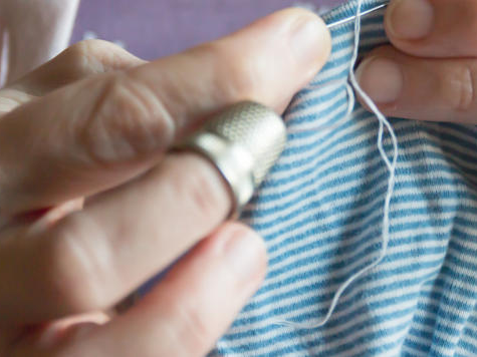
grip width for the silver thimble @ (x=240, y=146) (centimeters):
1.7
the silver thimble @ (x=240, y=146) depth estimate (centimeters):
15.8
